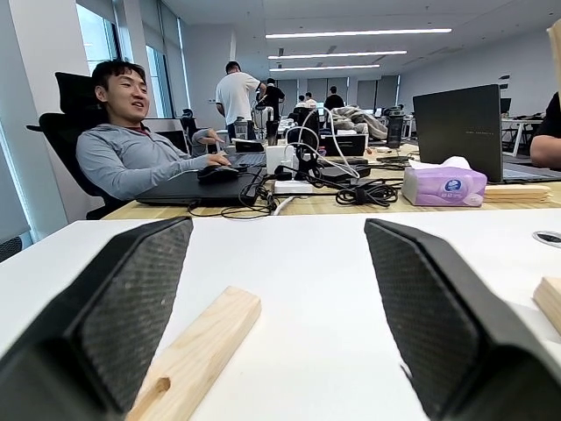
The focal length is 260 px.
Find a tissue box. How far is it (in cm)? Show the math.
Position in the image: (443, 186)
Edge pixels: (444, 166), (444, 205)
Span in pixels = 205 - 166 = 39 px
Real span ≈ 7.8 cm
Depth = focal length * real span / span in pixels = 260 * 7.8 / 39 = 52.0 cm
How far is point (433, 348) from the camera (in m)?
0.060
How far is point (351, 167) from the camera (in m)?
0.812
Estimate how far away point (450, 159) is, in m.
0.579
